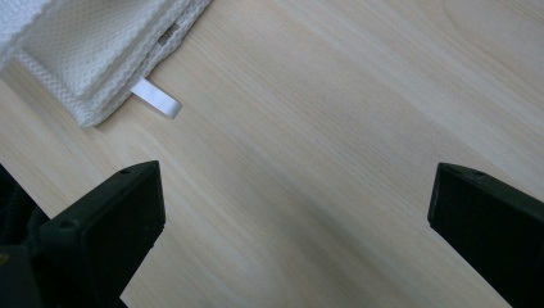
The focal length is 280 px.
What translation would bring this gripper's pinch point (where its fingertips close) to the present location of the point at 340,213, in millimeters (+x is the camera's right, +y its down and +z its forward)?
(29, 26, 39)

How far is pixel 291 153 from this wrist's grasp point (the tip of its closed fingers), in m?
0.047

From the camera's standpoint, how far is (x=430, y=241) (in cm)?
14.4

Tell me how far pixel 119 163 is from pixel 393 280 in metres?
0.169

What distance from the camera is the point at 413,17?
161 mm

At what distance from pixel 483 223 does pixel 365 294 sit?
0.091 metres

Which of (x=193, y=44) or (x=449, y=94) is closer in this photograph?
(x=449, y=94)

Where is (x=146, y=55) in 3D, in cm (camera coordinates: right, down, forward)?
(-7.6, -6.0, 17.0)

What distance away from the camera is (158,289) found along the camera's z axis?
6.19 inches

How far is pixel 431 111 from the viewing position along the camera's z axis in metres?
0.153

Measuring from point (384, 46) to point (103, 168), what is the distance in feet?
0.604

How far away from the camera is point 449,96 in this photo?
153 mm

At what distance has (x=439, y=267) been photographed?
0.465 ft

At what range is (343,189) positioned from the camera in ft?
0.501

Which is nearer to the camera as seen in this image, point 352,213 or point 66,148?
point 352,213

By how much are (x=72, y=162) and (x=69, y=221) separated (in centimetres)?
14.5

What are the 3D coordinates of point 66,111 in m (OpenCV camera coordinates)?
(-0.134, -0.028, 0.181)

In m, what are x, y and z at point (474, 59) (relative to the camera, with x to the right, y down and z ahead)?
(0.113, -0.052, 0.154)

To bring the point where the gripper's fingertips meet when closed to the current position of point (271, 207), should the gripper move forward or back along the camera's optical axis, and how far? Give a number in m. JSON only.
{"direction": "forward", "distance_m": 0.044}

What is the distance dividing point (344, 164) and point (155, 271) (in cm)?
12.3

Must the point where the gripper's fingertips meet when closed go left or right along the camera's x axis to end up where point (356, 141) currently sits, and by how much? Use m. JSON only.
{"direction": "right", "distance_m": 0.038}

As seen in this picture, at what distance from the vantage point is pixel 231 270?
0.154m

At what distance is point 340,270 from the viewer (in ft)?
0.483

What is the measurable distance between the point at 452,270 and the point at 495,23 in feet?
0.450
